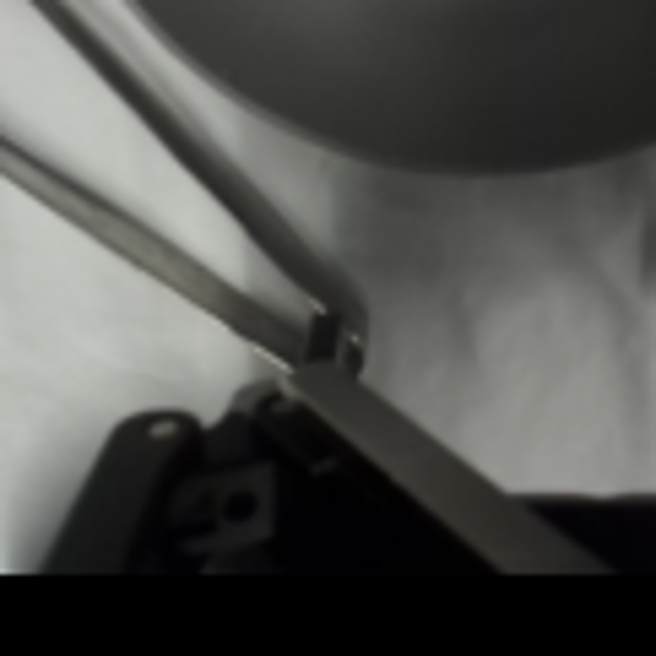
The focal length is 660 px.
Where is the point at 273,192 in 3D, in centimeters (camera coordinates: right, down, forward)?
(-1.6, -4.2, 19.9)

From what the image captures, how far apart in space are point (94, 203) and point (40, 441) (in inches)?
3.70

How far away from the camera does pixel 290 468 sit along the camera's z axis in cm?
10.5

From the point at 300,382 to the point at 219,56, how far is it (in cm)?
7.3

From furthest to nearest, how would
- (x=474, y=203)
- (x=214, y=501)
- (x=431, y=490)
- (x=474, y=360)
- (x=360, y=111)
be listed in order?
(x=474, y=360), (x=474, y=203), (x=360, y=111), (x=214, y=501), (x=431, y=490)

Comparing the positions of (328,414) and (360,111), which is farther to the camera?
(360,111)

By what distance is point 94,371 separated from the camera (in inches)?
9.25

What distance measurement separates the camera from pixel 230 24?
0.464ft

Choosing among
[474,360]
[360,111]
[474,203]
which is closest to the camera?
[360,111]

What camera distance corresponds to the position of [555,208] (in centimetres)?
18.6

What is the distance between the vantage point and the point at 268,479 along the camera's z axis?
4.17 inches

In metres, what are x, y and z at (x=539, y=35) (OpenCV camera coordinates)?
(0.053, -0.074, 0.154)

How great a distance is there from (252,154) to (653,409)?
0.490 feet

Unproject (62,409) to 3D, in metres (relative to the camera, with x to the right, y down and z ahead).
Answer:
(-0.091, 0.027, 0.243)

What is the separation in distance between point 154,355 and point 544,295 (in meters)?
0.129

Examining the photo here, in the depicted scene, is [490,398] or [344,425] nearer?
[344,425]

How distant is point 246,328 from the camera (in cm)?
20.7

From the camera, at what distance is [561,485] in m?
0.222

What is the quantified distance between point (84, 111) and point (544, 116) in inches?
5.40

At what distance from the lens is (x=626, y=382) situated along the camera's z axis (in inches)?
8.03

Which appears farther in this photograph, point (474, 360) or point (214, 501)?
point (474, 360)

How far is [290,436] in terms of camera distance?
0.105m

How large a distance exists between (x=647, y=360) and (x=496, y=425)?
5.2 centimetres
